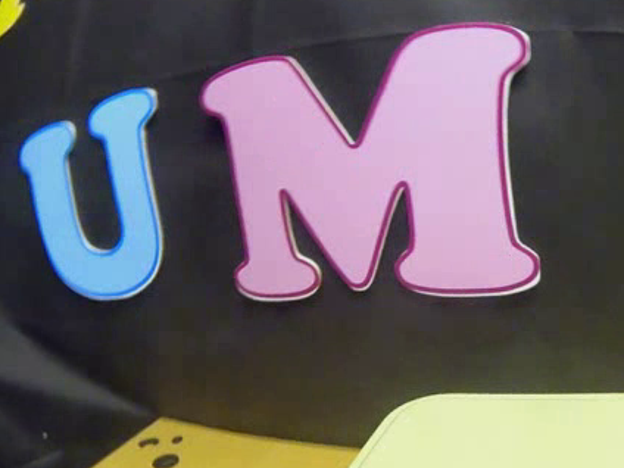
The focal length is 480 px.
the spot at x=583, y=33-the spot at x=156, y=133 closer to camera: the spot at x=583, y=33
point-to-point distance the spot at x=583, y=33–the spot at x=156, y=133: 48.6 cm
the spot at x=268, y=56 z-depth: 47.5 cm
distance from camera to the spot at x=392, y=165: 44.4 cm
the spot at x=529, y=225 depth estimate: 40.2 cm
